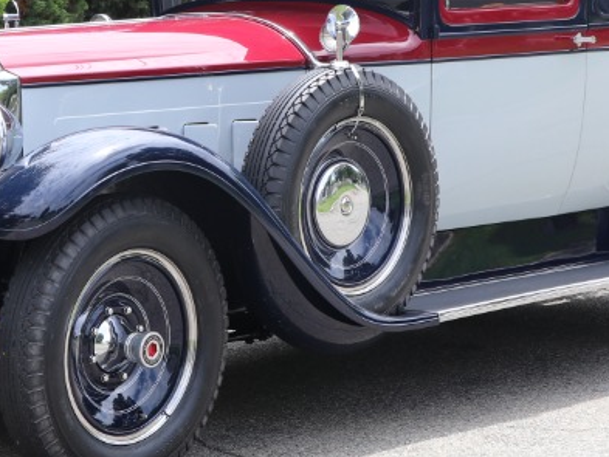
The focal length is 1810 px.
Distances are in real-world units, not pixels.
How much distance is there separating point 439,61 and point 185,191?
1.40m

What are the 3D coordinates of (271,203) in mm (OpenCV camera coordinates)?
(-108, -82, 5991)

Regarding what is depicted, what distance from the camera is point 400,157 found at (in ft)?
20.9

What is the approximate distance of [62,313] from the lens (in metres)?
5.32

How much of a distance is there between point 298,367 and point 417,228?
3.90 ft

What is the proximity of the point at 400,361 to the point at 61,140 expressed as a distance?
7.97 feet

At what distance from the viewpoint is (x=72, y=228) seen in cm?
536

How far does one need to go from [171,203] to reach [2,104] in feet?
2.01

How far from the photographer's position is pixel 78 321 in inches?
215

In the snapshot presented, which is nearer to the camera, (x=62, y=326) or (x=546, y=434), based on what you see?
(x=62, y=326)

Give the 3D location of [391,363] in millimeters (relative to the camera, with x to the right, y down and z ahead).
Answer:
(355, 552, 7472)

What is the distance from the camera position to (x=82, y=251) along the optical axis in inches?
210

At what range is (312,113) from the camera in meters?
5.97

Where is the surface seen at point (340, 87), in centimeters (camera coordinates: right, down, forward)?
(12, -47, 604)

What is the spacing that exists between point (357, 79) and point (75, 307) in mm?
1348

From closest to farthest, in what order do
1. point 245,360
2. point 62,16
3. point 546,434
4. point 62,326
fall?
point 62,326 → point 546,434 → point 245,360 → point 62,16

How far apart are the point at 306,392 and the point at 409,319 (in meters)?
0.82

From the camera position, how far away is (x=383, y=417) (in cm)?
657

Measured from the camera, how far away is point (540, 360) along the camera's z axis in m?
7.57

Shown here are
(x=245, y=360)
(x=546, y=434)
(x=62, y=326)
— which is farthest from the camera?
(x=245, y=360)

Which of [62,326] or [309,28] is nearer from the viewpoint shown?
[62,326]

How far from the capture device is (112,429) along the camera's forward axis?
556 centimetres
